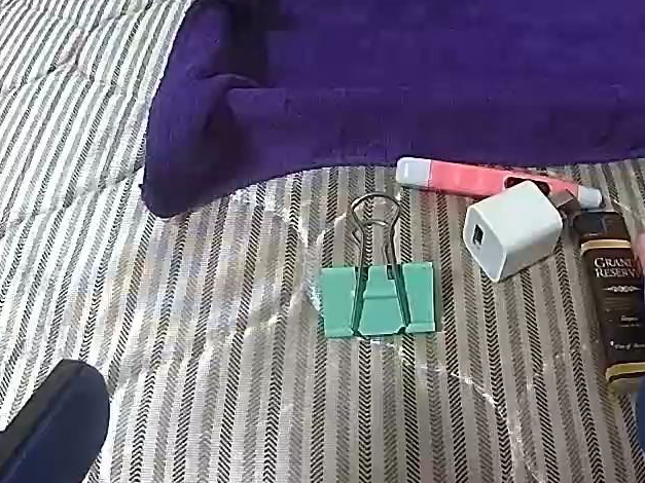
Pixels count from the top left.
Query: With the camera as the reference point, is the purple towel at (x=374, y=26) farther or closer than the white cube charger at (x=512, y=230)? Format: JSON
Result: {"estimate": "farther"}
Query: Tell me the move, in the camera's own directions (left/right, up/down, forward/back), that brings the purple towel at (x=374, y=26) to where the green binder clip at (x=369, y=304) is. Give it in cm. Round it. Positive means left and down and forward. Format: JSON
Result: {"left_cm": 0, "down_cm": 13, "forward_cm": -11}
Query: which direction does the white cube charger at (x=512, y=230) need to be dragged to reach the green binder clip at (x=369, y=304), right or left? Format: JSON
Result: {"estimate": "left"}
Query: Is the white cube charger at (x=512, y=230) more than 2 cm wide from edge to edge? Format: JSON
Result: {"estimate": true}
Query: Image question: is the green binder clip at (x=369, y=304) up or down from the pink pen at (x=461, y=179)? Format: JSON
Result: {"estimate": "down"}
Query: If we moved the pink pen at (x=461, y=179) instead of the camera, which way sideways would it need to go to be horizontally centred in the photo? Format: JSON
Result: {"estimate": "left"}
Query: In the image, should the purple towel at (x=374, y=26) move up or down to reach the white cube charger at (x=512, y=230)? Format: JSON
Result: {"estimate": "down"}
